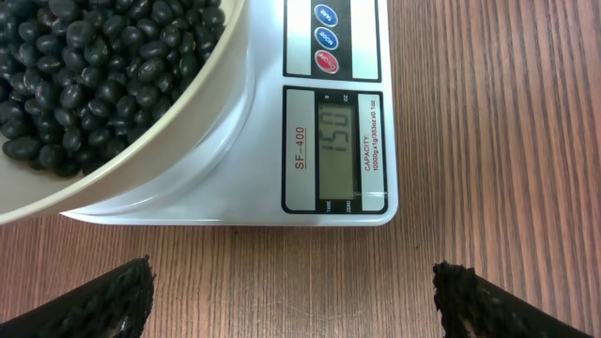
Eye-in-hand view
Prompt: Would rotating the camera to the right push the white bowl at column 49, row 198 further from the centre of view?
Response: yes

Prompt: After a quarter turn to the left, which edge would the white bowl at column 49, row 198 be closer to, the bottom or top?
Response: bottom

